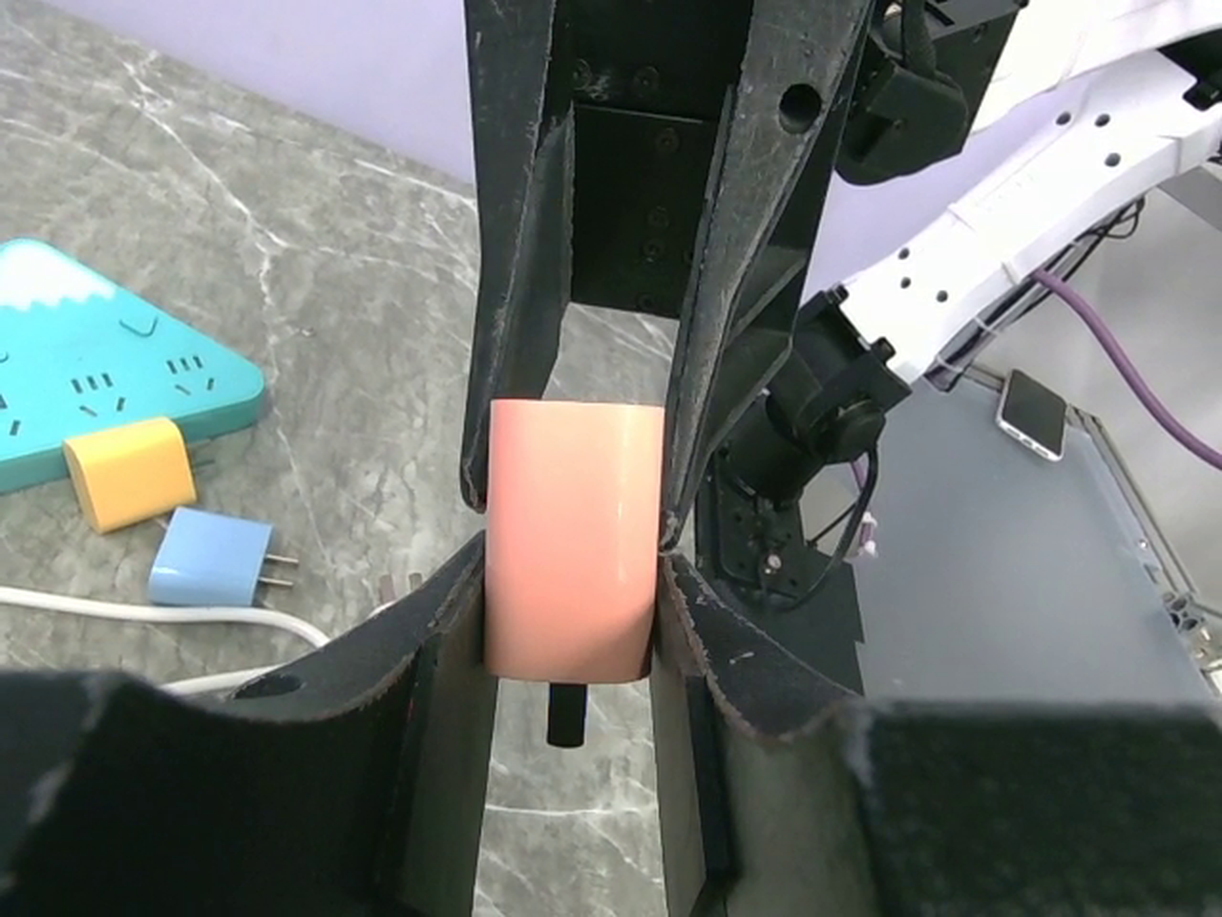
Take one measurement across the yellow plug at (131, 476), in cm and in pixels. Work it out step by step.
Real span ≈ 4.2 cm
Edge pixels: (119, 429), (143, 517)
Span in the image = √((143 - 119)² + (517 - 429)²) = 91 px
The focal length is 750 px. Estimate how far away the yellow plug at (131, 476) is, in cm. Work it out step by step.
Depth = focal length · real span / span in the image = 750 · 4.2 / 91 = 34.6 cm
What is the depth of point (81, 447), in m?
0.318
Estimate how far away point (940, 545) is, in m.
0.617
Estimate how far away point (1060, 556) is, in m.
0.686
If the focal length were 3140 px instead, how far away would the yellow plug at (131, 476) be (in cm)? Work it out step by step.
Depth = focal length · real span / span in the image = 3140 · 4.2 / 91 = 144.9 cm
